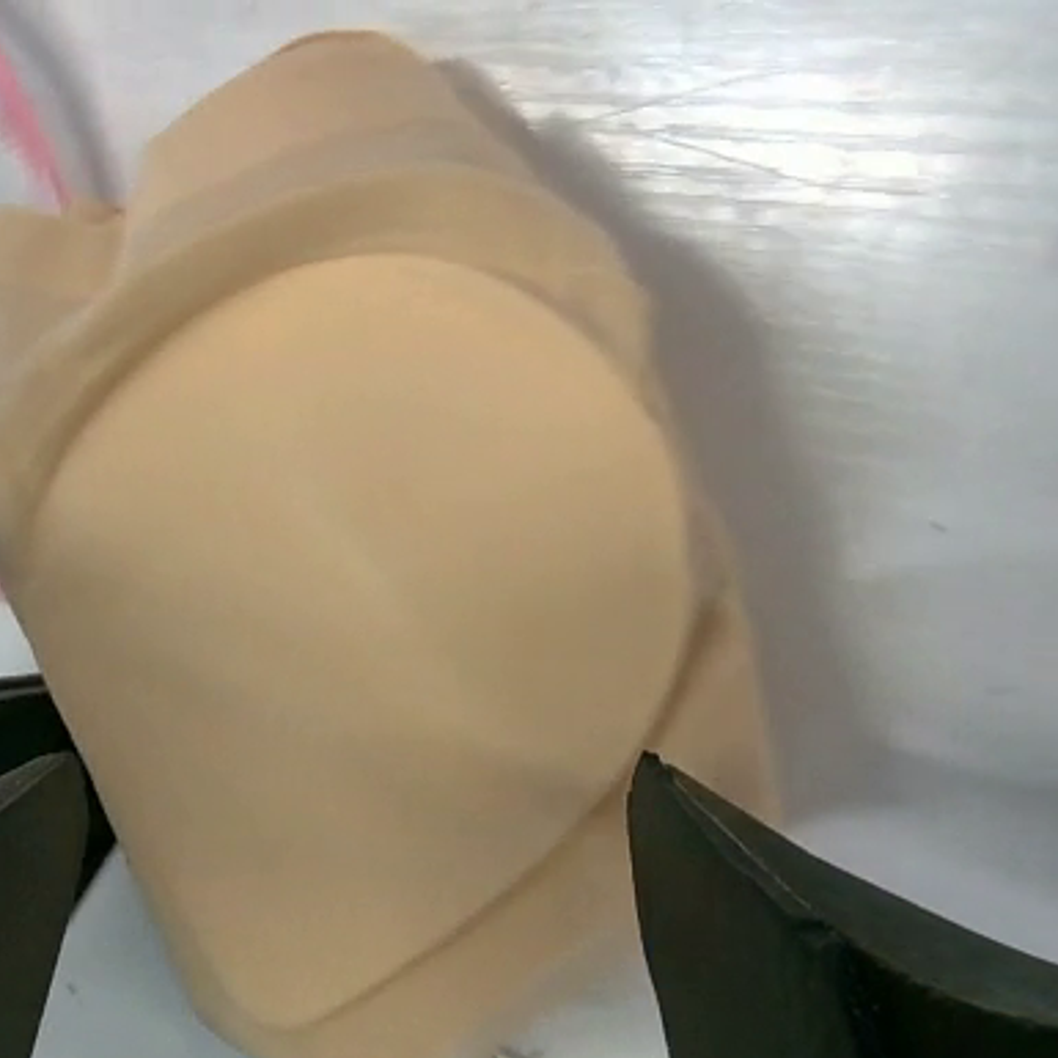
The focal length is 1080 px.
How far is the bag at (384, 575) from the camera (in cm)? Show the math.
Real size: about 16.1 cm
Edge pixels: (176, 124), (573, 985)
Apparent size = sqrt((573 - 176)^2 + (985 - 124)^2) = 948 px
Depth = focal length * real size / apparent size = 1080 * 16.1 / 948 = 18.3 cm
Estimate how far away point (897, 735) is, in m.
0.17
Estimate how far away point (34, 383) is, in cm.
19.1
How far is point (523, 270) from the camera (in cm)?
14.9
